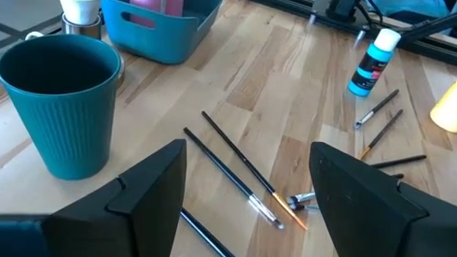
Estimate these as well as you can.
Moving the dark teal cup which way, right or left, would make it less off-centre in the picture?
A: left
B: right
B
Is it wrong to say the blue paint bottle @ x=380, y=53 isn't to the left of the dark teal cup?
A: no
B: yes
A
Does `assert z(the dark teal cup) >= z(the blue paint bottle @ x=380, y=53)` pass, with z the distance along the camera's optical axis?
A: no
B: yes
A
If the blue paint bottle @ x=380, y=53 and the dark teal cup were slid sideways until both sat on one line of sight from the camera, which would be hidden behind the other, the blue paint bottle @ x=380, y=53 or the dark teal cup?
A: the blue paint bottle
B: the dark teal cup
A
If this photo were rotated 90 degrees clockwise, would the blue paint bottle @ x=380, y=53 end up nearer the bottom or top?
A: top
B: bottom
B
